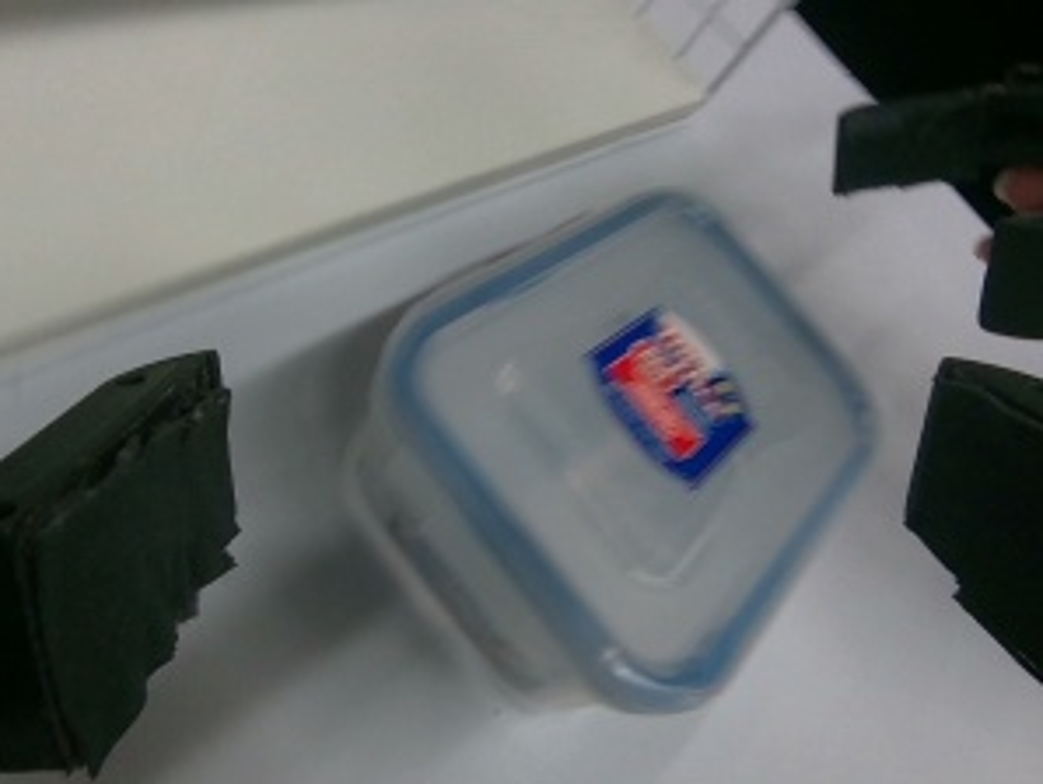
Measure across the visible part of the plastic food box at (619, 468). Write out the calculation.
Actual size ≈ 9.2 cm
Opposite edges: (458, 277), (754, 627)
Size in pixels = √((754 − 458)² + (627 − 277)²) = 458 px
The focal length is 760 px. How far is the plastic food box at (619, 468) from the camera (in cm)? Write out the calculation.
Distance from the camera = focal length × actual size / size in pixels = 760 × 9.2 / 458 = 15.3 cm
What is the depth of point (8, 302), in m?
0.15
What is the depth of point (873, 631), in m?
0.23
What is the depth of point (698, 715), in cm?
19.2
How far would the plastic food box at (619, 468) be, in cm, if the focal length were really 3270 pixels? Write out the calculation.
Distance from the camera = focal length × actual size / size in pixels = 3270 × 9.2 / 458 = 65.7 cm
